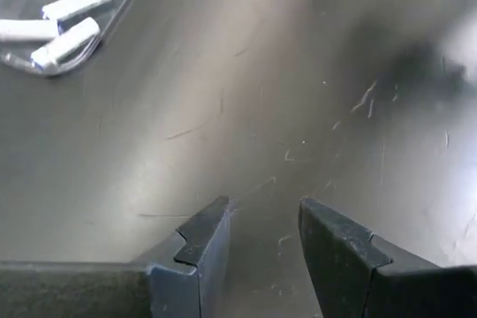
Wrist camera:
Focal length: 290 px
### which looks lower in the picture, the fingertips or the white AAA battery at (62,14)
The fingertips.

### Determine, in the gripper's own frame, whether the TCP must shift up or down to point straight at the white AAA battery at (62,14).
up

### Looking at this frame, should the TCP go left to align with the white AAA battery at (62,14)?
Yes.

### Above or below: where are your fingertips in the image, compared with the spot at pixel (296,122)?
Below.

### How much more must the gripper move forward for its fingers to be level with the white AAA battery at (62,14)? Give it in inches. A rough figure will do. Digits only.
4

